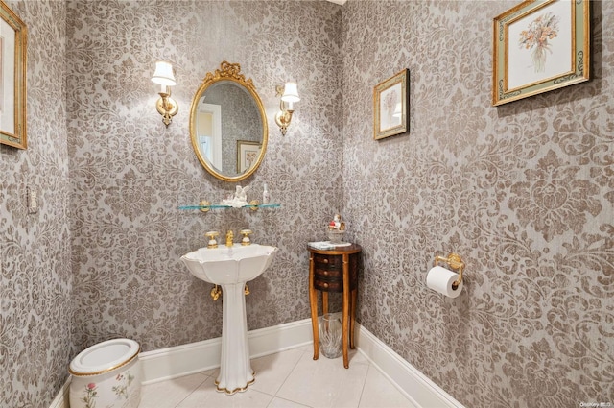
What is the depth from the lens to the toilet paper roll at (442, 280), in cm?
142.1
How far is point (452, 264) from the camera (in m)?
1.465
